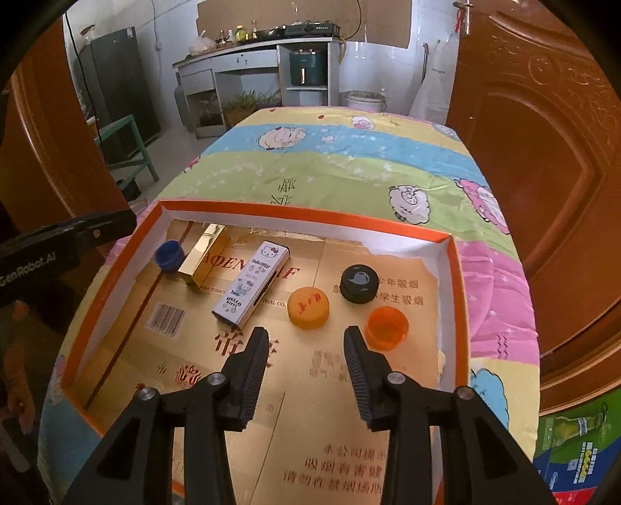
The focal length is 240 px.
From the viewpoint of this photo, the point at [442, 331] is 15.4 centimetres away.
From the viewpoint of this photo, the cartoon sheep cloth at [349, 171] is 28.5 centimetres away.
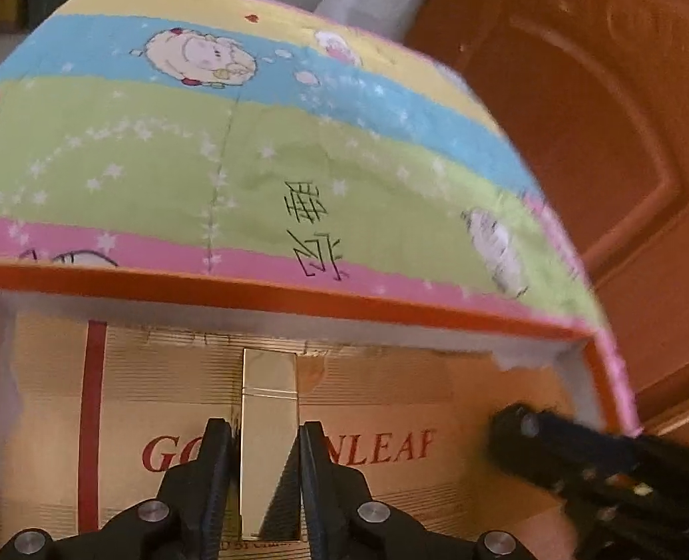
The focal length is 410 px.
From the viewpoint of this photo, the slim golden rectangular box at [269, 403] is 11.7 centimetres away.
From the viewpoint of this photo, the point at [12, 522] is 7.2 centimetres away.
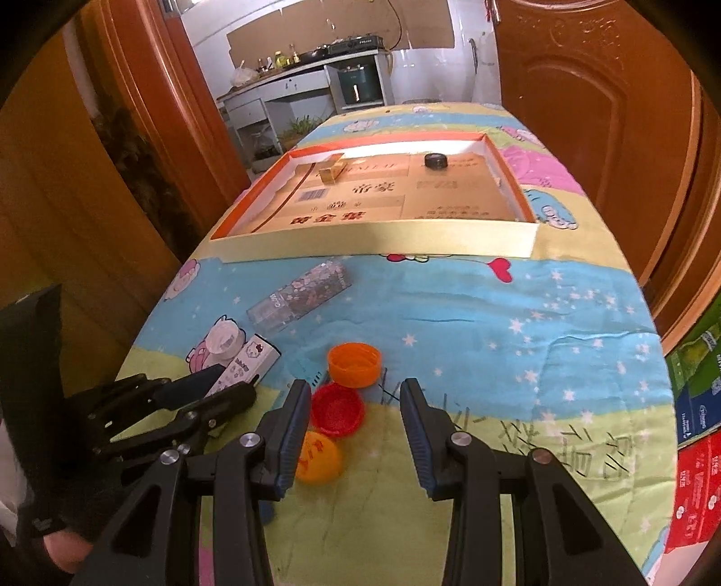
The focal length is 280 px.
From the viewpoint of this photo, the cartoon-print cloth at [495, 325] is 16.1 centimetres away.
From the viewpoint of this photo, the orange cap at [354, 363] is 15.5 centimetres away.
